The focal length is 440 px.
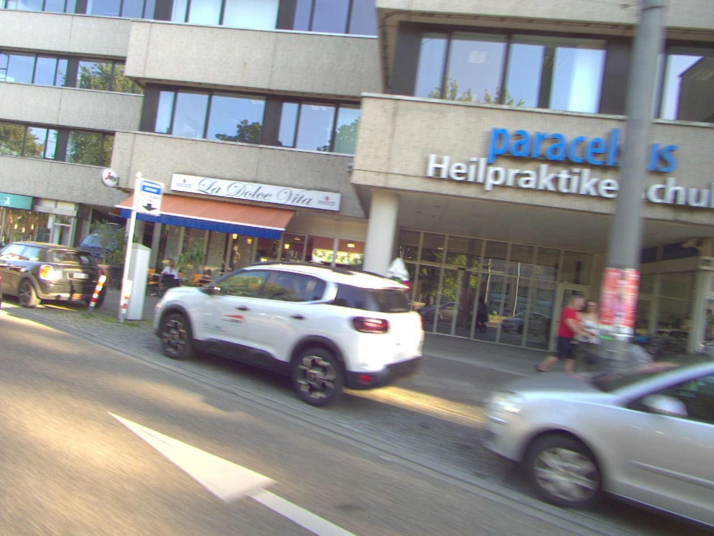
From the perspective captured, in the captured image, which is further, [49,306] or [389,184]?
[49,306]

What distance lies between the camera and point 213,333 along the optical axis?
249 inches

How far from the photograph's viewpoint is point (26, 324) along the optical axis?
7.93m

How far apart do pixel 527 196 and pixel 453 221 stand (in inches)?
130

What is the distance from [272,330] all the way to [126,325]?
16.5ft

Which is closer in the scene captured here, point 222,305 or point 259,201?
point 222,305

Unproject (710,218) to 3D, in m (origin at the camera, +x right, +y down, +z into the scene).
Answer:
(7.22, -0.97, 9.24)

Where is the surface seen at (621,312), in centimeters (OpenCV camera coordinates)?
(404, 66, 682)

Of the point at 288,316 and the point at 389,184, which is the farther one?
the point at 389,184

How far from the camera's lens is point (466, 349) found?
12348 millimetres

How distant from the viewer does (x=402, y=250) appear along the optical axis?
1586 cm

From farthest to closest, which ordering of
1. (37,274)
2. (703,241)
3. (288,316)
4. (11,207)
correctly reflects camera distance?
(11,207) → (703,241) → (37,274) → (288,316)

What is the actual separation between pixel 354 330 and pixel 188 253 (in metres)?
13.3

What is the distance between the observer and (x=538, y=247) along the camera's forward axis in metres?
15.4

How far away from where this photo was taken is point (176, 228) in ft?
55.5

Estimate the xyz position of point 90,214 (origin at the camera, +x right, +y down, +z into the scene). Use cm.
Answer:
(-1507, -289, 2458)

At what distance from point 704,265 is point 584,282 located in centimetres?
546

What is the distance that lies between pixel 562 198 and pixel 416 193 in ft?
10.2

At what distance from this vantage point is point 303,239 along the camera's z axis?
59.8ft

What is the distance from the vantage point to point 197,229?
14299 mm

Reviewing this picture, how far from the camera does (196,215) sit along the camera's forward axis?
14.5 meters

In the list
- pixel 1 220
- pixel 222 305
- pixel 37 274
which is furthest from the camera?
pixel 1 220

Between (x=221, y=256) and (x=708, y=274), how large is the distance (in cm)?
1473
